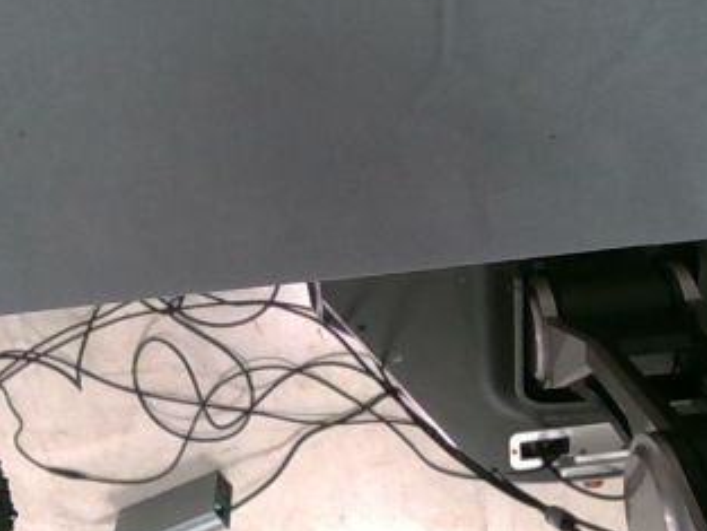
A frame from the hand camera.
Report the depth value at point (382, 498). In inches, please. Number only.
59.9

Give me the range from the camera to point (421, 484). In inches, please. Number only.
59.5

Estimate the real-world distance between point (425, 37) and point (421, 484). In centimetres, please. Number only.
134.1

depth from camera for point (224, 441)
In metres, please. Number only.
1.438

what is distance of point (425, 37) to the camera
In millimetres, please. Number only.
249

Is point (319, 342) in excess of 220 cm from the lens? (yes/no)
no

